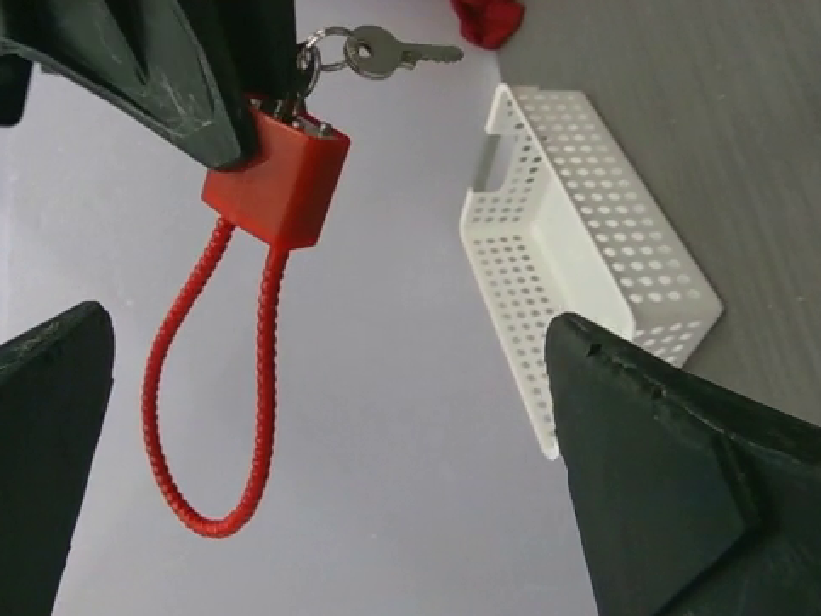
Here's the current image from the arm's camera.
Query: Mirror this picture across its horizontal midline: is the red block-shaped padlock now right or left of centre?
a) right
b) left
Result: b) left
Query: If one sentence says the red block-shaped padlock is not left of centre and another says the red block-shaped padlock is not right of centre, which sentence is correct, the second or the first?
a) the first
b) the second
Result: b) the second
